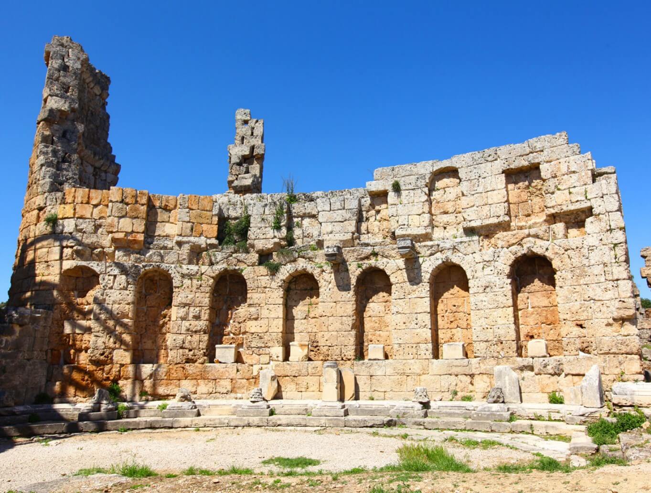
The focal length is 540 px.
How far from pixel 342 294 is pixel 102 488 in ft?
26.5

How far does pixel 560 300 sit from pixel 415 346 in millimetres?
3455

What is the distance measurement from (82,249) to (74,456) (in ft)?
22.0

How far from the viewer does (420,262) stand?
539 inches

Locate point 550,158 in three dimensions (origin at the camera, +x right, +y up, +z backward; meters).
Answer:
(5.35, 2.08, -12.87)

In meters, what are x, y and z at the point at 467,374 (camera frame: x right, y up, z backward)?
(3.28, -2.97, -12.53)

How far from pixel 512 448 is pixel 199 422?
6763 millimetres

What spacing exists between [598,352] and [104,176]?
15004mm

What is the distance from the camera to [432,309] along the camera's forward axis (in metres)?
13.5

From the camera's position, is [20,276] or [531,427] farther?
[20,276]

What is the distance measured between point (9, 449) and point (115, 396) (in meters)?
3.46

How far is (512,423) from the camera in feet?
33.1

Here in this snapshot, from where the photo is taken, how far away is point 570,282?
11.9 meters

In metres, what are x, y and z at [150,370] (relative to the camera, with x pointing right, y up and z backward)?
(-4.45, -3.16, -13.80)

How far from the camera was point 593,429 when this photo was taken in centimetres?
870

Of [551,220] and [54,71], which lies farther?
[54,71]

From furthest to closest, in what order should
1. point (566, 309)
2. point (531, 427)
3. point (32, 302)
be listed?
point (32, 302), point (566, 309), point (531, 427)

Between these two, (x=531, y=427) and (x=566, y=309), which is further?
(x=566, y=309)

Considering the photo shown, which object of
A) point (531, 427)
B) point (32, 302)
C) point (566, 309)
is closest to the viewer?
point (531, 427)

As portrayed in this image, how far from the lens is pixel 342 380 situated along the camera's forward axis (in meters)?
13.2

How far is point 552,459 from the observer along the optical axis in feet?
23.9

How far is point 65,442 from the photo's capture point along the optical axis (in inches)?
414

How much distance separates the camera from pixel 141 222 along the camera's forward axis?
14.7 metres
